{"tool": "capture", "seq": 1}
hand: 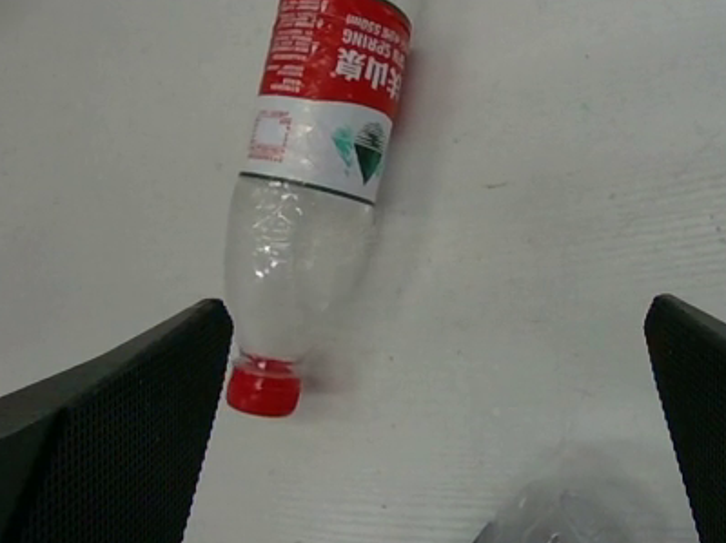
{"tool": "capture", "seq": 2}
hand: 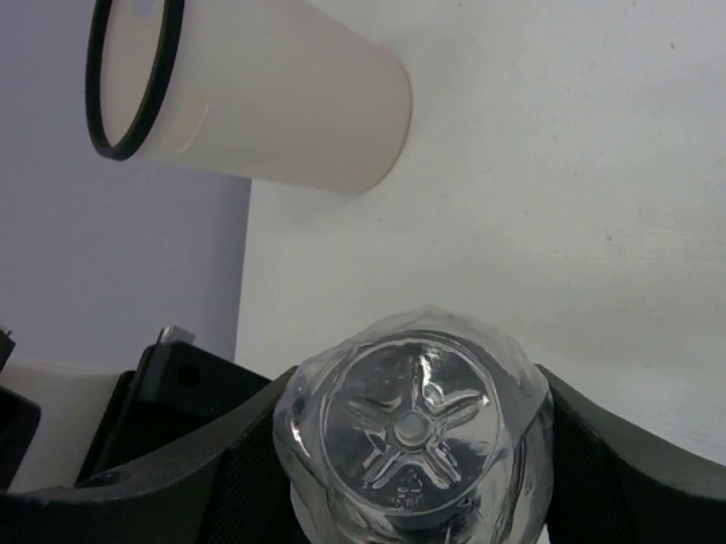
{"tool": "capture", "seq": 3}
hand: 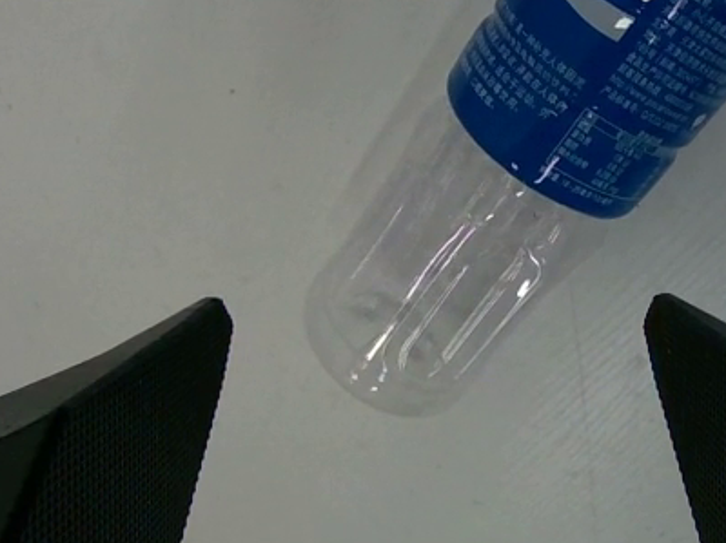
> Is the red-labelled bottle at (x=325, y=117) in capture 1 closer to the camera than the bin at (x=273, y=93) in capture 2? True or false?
True.
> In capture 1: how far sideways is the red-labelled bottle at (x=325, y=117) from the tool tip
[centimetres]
4.8 left
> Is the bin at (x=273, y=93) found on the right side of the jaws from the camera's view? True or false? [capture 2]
False.
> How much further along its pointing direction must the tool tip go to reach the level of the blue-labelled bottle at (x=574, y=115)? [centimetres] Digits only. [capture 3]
4.5
